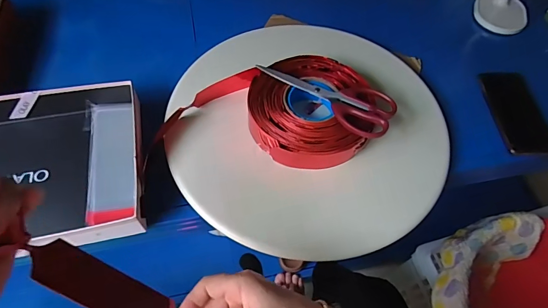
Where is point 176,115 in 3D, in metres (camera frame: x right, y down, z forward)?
(-0.139, -0.055, 0.509)

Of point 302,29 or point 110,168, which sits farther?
point 302,29

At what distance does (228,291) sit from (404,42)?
2.404 ft

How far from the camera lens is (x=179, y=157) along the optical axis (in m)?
0.478

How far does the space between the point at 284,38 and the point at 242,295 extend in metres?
0.468

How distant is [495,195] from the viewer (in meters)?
0.794

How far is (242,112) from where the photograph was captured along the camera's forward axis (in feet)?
1.702

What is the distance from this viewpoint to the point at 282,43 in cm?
64.1

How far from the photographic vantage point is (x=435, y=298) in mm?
587

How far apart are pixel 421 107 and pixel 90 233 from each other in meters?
0.493

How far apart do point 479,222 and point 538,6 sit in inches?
18.72

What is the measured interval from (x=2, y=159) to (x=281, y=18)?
0.535 metres

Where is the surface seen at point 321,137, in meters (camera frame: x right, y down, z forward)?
(0.063, -0.022, 0.468)

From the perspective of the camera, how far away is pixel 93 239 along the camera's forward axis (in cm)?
41.3

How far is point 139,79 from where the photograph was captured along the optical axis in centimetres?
60.7

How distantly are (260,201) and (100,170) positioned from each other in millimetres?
221

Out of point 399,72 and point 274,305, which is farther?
point 399,72

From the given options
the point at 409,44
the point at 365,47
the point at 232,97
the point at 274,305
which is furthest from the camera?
the point at 409,44

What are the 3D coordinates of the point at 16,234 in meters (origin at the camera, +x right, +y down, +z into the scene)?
(-0.184, 0.058, 0.255)

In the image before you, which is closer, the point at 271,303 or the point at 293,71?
the point at 271,303

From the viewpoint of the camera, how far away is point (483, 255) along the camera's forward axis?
0.649 m

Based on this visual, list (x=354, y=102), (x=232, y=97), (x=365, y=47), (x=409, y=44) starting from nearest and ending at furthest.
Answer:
(x=354, y=102), (x=232, y=97), (x=365, y=47), (x=409, y=44)

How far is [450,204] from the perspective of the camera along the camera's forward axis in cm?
84.6
